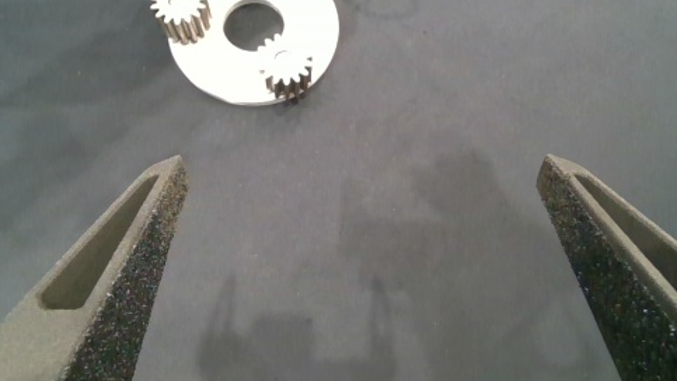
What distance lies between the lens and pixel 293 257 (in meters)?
0.330

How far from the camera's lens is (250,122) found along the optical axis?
352 mm

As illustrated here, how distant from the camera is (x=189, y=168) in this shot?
33.9 centimetres

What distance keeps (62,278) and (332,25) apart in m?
0.330

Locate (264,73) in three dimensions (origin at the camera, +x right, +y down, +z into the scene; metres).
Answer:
(-0.054, -0.084, 0.324)

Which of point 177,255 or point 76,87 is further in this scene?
point 76,87

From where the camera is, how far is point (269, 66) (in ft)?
1.060

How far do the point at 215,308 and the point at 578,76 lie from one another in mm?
347

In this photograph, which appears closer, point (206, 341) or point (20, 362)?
point (20, 362)

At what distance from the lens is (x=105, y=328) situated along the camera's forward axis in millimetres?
76

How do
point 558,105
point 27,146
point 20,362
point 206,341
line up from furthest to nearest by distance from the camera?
1. point 558,105
2. point 27,146
3. point 206,341
4. point 20,362

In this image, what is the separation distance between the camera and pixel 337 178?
0.348 m

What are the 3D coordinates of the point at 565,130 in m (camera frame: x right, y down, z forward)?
(0.183, -0.048, 0.375)

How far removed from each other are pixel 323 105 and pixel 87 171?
0.608 ft

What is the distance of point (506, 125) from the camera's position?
37.1 cm

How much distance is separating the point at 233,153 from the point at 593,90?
30.1 cm

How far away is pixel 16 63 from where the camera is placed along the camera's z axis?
0.347m

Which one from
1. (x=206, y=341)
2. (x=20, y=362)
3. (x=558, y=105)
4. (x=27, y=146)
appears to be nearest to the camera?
(x=20, y=362)

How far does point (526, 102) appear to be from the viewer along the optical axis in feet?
1.241

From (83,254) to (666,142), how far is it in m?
0.437

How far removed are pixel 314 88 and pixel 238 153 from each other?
8.0cm

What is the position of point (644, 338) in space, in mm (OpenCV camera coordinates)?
(56, 27, 85)

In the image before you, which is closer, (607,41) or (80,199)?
(80,199)
